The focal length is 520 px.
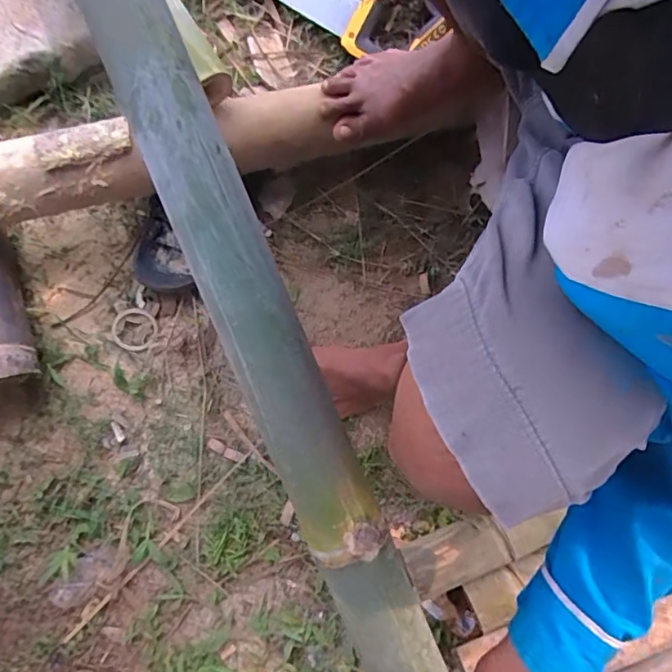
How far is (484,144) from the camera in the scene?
0.64 m

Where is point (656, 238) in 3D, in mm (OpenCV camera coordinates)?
(94, -29, 152)

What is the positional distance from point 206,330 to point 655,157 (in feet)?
2.05

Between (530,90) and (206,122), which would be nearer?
(206,122)

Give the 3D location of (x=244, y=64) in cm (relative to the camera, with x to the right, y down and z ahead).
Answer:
(-13.0, -38.6, 74.2)

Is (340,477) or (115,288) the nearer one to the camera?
(340,477)

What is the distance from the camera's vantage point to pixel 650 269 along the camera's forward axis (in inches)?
6.15

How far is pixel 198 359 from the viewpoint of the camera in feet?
2.34

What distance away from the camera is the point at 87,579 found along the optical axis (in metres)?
0.69

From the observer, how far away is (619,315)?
176 millimetres

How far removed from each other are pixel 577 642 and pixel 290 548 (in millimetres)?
389

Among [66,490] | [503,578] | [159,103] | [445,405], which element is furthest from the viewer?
[66,490]

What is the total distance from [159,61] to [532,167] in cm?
25.9

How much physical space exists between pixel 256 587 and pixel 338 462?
416mm

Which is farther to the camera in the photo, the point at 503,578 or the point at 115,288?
the point at 115,288

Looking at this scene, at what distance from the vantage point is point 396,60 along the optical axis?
24.06 inches

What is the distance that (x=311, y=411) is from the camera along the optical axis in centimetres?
36.2

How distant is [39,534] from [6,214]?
0.41m

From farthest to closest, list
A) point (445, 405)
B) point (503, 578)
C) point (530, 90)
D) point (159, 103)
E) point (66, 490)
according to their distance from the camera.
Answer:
point (66, 490) → point (503, 578) → point (530, 90) → point (159, 103) → point (445, 405)

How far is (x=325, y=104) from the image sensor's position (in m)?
0.62

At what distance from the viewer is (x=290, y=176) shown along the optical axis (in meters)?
0.73

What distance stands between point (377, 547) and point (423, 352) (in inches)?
8.20

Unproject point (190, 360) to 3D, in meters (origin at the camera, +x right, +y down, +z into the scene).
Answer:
(-0.200, 0.033, 0.715)
